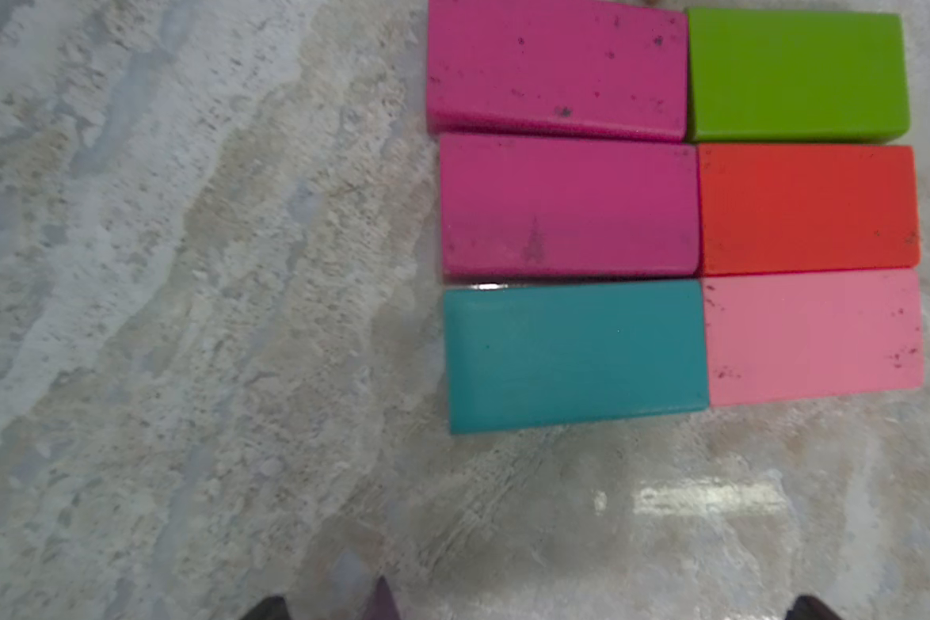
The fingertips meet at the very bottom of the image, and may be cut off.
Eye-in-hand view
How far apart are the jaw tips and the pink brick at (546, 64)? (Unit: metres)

0.106 m

